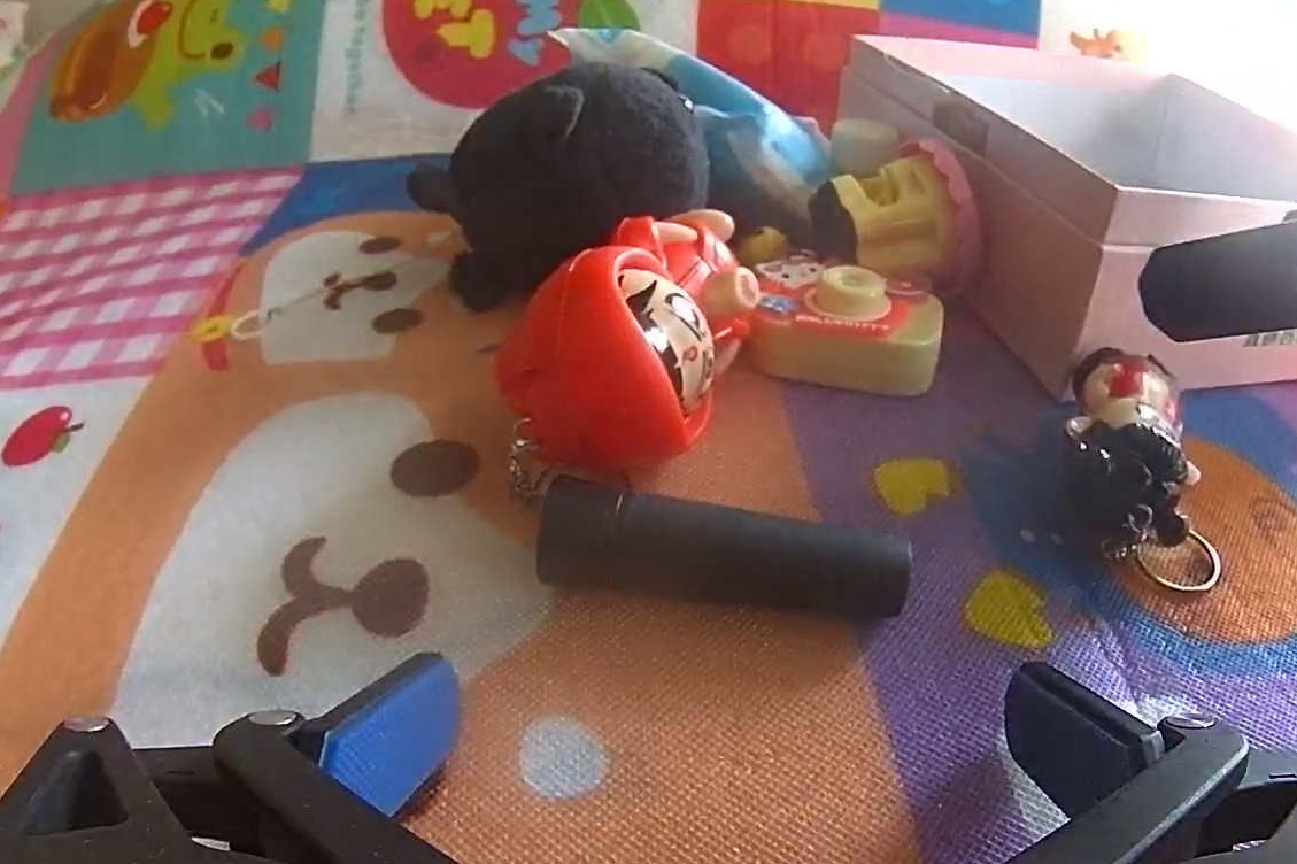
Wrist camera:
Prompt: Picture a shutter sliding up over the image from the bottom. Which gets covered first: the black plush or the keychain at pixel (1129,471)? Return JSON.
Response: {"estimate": "the keychain"}

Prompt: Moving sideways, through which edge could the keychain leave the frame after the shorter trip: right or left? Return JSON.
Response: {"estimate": "right"}

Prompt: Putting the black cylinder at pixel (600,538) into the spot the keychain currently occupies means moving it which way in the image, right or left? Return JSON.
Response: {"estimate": "right"}

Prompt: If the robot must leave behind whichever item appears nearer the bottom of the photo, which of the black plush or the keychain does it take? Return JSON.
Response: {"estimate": "the black plush"}

